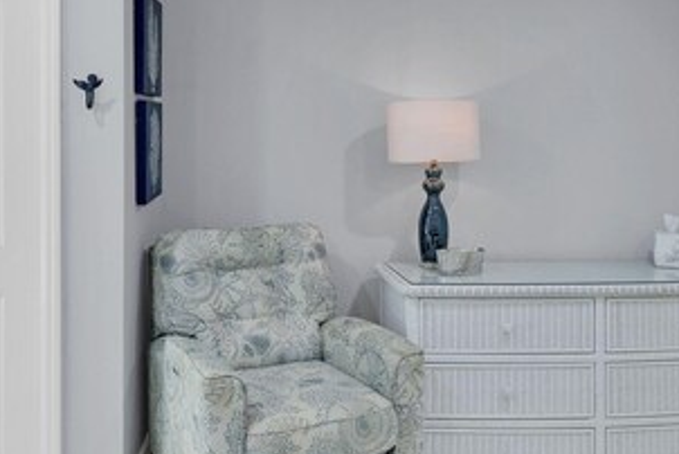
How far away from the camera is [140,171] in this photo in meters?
3.07

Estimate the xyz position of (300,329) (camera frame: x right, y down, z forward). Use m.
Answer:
(-0.16, 0.41, 3.28)

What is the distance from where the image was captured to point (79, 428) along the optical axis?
2.91 m

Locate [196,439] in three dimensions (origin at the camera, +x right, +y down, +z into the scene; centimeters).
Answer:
(-46, 67, 259)

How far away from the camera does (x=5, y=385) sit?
2893 millimetres

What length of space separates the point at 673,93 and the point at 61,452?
124 inches

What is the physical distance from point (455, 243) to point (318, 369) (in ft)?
3.64

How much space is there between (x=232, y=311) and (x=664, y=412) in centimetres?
176

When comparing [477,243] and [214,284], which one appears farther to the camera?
[477,243]

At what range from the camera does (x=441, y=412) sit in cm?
324

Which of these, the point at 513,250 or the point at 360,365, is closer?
the point at 360,365

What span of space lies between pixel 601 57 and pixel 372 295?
159 centimetres

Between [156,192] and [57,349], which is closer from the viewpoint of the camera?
[57,349]

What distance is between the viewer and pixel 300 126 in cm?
376

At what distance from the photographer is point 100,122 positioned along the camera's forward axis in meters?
2.80

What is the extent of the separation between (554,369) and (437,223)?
0.78 m

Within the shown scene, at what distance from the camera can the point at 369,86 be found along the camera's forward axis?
12.4 ft

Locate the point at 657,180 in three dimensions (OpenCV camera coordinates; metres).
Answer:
(1.53, -0.23, 3.93)

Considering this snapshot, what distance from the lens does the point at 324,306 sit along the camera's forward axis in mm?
3384

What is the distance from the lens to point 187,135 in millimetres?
3699

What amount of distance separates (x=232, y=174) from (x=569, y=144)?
5.33 feet
